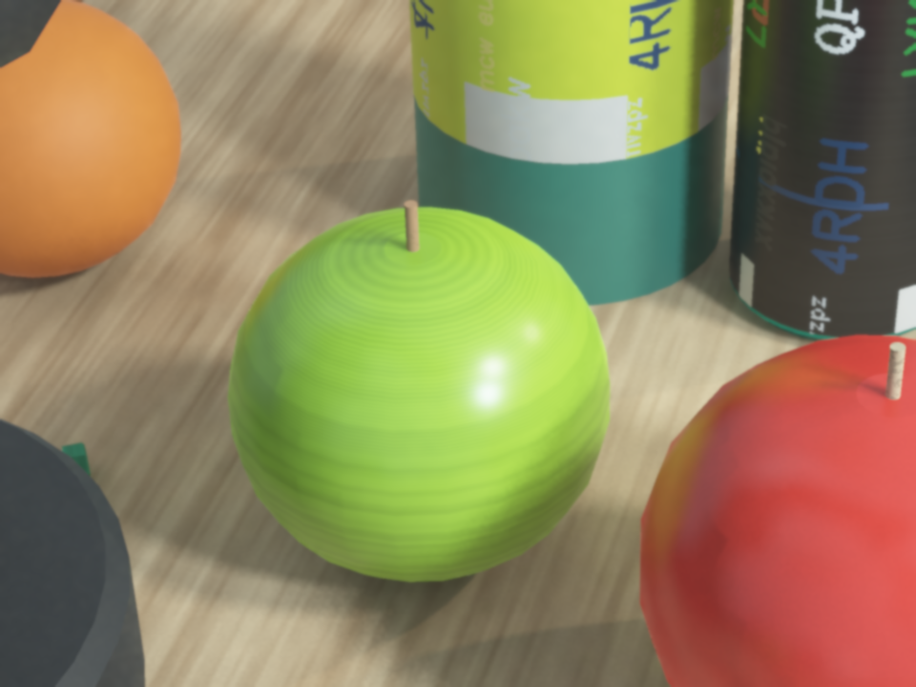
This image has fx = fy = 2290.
Prompt: Quick one: depth of the spot at 633,246?
Response: Depth: 0.535 m.

Prompt: Range to the spot at 402,385?
Response: About 0.422 m.

Prompt: Along the viewing direction, how far away is the spot at 483,568?
Response: Roughly 0.448 m from the viewpoint.

Prompt: Estimate the camera's range to the spot at 588,438.
Response: 0.443 m.

Prompt: Tell me how far into the scene the spot at 288,524 sits, measured from the camera.
Response: The spot at 288,524 sits about 0.447 m away.

Prompt: How far does the spot at 697,554 lie from the point of view of this shot?
Response: The depth is 0.386 m.

